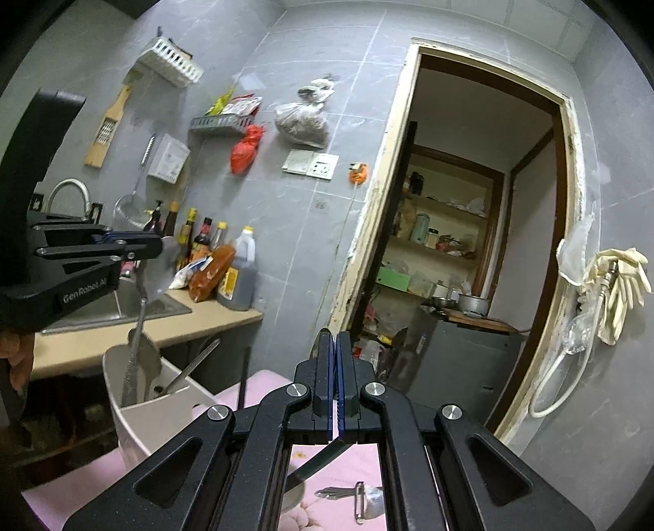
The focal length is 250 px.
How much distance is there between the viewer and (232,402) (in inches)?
12.03

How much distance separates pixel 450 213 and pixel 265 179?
1625mm

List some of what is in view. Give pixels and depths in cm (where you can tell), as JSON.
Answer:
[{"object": "utensil holder", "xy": [151, 413], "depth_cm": 12.7}, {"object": "spoon", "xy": [141, 322]}]

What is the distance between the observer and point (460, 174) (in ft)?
5.853

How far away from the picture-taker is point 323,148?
72.4cm

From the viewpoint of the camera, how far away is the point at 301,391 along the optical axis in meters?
0.076

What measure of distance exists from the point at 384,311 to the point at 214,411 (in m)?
1.873

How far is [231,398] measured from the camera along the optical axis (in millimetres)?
315

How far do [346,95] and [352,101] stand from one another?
0.139 ft

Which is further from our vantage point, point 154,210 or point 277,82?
point 277,82

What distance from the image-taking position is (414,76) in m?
0.683

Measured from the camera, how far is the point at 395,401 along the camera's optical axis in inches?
2.76

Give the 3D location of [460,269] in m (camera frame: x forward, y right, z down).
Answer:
(1.824, 1.056, -0.044)

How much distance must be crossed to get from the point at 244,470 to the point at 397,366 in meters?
1.496

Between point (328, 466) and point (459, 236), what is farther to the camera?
point (459, 236)

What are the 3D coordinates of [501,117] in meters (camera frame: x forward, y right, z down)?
(1.148, 1.169, -1.072)

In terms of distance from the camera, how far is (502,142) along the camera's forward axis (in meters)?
1.447

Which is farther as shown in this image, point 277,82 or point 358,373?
point 277,82
